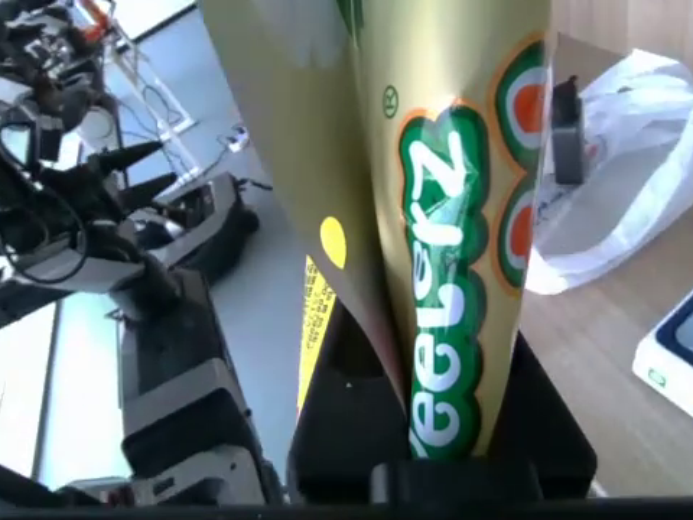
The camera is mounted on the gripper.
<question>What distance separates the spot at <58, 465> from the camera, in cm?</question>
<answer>173.0 cm</answer>
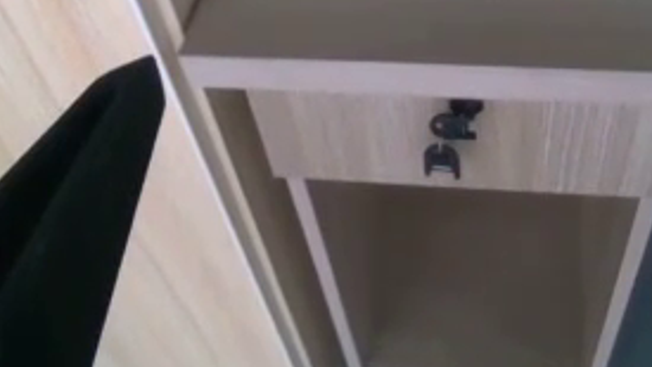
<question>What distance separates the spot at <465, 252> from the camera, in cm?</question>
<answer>101.9 cm</answer>
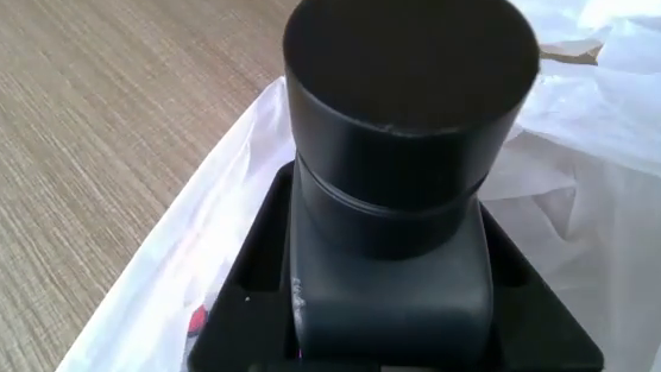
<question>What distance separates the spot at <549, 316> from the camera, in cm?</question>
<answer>7.4 cm</answer>
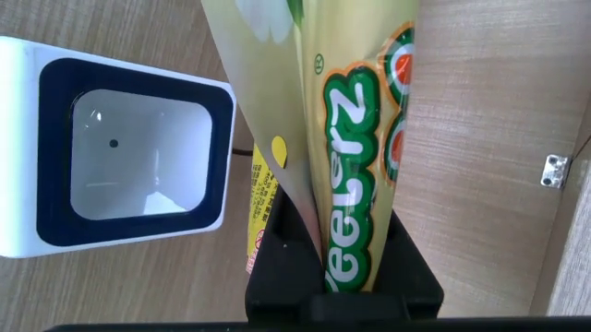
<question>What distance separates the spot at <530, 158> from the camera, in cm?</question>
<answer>30.3 cm</answer>
